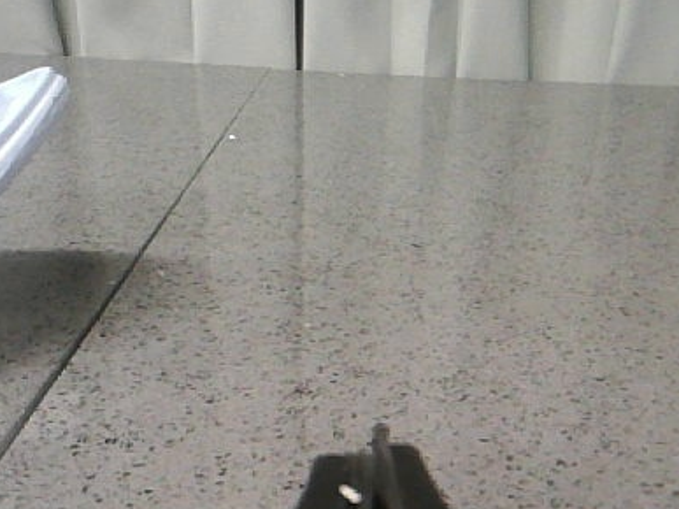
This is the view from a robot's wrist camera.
Question: Am I right that pixel (99, 206) is closer to the camera than pixel (464, 392), or not? Answer yes or no.
Answer: No

Question: Estimate the distance from the camera to pixel (435, 422).
Answer: Maybe 274 mm.

Question: Is pixel (25, 411) at a shallower depth than pixel (111, 257)? Answer yes or no.
Answer: Yes

Question: What's the spatial distance between pixel (25, 411) and pixel (99, 206)?
Answer: The distance is about 180 mm.

Question: Is the separation between pixel (95, 415) and the camera under 200 mm? Answer yes or no.
Answer: No

Question: Pixel (111, 257) from pixel (371, 265), distance?
Answer: approx 114 mm

